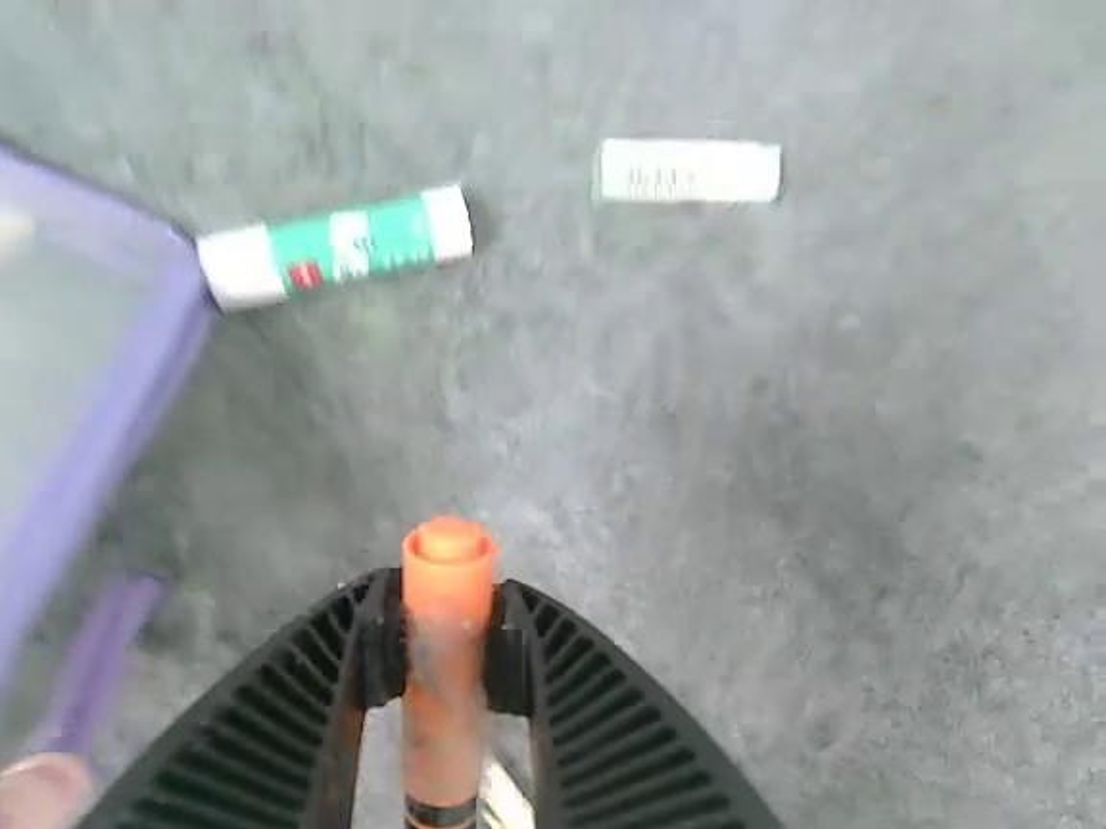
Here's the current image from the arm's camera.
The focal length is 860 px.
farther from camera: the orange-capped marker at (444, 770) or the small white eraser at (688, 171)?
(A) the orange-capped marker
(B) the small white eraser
B
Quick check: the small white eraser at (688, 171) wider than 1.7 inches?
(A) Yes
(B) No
B
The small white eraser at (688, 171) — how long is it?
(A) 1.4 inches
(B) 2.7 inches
B
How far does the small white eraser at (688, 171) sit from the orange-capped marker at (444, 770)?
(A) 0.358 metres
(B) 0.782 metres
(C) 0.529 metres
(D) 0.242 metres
D
